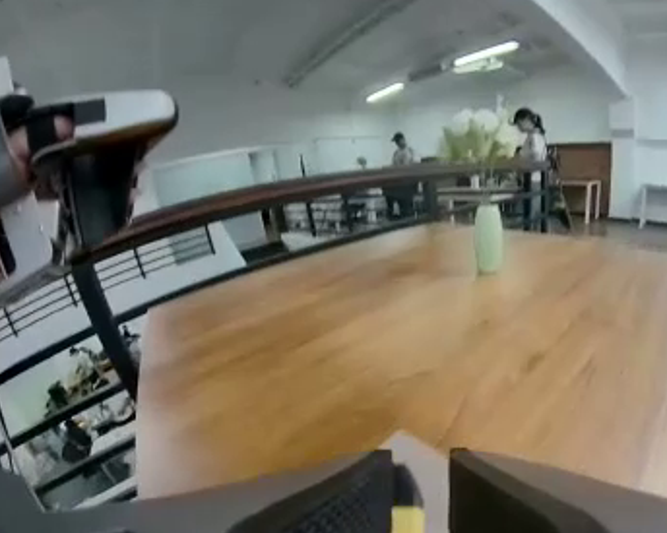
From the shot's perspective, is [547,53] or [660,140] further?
[547,53]

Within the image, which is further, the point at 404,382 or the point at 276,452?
the point at 404,382

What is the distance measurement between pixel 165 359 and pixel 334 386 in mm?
319

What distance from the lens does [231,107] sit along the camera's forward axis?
443.4cm

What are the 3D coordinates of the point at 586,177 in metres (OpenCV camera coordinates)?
(3.809, -1.576, 3.451)

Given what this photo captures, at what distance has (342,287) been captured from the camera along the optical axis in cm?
60.0

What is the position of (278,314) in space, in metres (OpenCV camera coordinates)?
(-0.101, 0.085, 0.534)

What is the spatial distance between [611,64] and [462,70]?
218.7 centimetres

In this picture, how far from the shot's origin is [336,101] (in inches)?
202.19

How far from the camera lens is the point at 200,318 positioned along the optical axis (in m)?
0.601

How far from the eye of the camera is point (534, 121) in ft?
6.915

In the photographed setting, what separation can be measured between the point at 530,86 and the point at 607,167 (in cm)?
179.8

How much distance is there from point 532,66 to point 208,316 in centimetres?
547.2

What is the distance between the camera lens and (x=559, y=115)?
346.7 centimetres

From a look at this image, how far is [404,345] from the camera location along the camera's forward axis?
0.353 metres

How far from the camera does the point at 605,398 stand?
17.7 centimetres

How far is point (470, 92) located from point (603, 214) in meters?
3.118

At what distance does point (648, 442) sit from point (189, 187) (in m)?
5.658

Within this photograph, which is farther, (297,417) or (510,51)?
(510,51)

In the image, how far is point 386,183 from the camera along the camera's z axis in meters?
0.985

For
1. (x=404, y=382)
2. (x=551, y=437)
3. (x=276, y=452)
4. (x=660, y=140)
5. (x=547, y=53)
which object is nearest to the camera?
(x=551, y=437)

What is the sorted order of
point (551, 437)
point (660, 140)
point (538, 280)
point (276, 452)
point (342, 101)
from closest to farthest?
point (551, 437)
point (276, 452)
point (538, 280)
point (660, 140)
point (342, 101)

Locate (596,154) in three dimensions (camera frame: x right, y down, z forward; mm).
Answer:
(3797, -1904, 3218)
